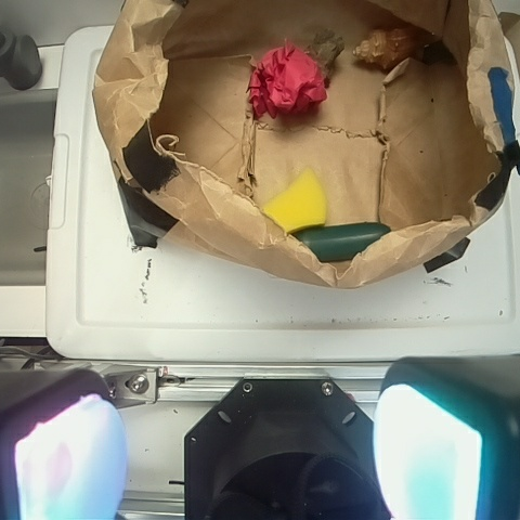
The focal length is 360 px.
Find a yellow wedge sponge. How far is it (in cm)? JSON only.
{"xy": [298, 208], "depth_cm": 26.0}
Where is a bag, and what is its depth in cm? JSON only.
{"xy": [408, 146], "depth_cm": 28.7}
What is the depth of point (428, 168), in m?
0.285
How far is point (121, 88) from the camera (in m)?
0.192
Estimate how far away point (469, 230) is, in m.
0.167
